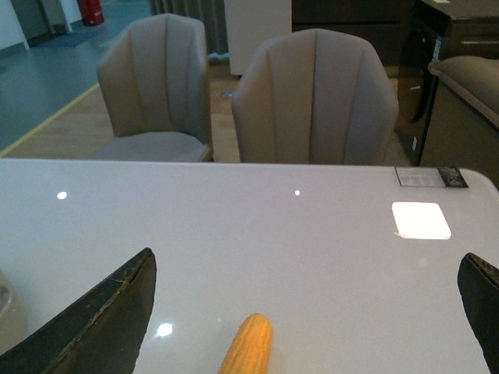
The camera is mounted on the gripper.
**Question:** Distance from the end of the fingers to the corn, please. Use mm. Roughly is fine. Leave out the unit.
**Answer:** 315

